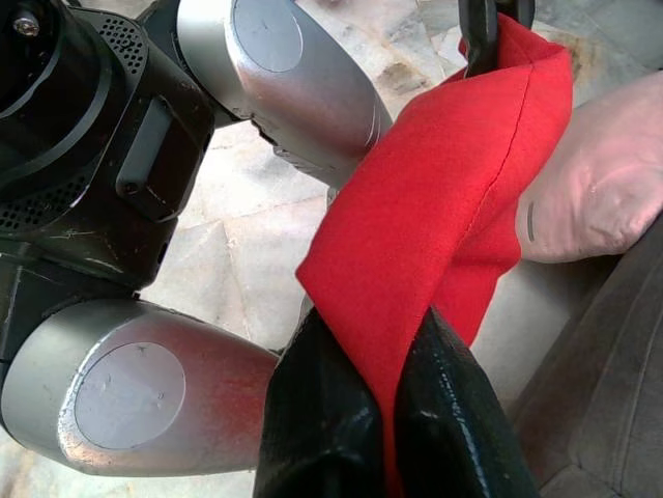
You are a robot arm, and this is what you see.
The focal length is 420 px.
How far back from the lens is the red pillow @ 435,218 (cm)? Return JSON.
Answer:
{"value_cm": 7.4}
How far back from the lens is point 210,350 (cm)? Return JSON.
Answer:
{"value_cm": 24.2}
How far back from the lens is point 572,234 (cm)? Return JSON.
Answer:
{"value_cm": 71.2}
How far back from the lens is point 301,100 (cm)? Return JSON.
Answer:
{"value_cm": 28.6}
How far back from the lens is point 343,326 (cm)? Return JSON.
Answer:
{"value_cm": 6.3}
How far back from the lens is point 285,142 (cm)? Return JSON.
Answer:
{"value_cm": 31.7}
